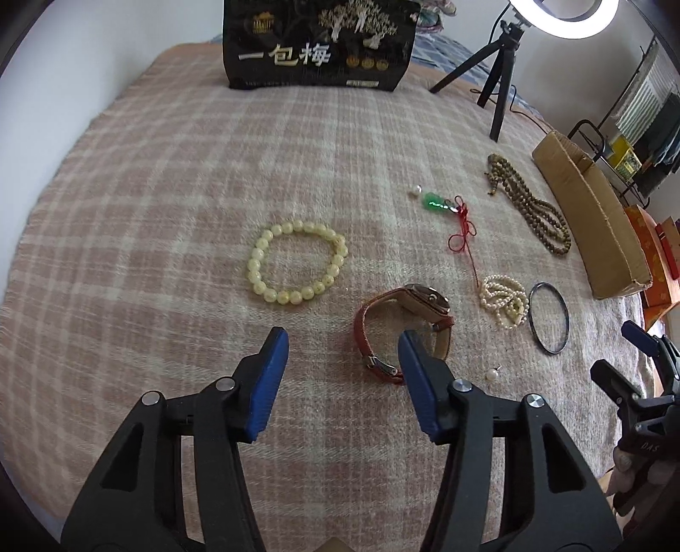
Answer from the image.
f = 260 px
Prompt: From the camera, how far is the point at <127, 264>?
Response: roughly 0.138 metres

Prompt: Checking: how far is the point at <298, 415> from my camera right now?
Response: roughly 0.125 metres

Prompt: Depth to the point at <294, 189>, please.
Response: roughly 0.188 metres

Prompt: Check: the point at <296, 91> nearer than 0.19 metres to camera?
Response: no

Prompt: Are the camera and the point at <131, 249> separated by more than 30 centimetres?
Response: no

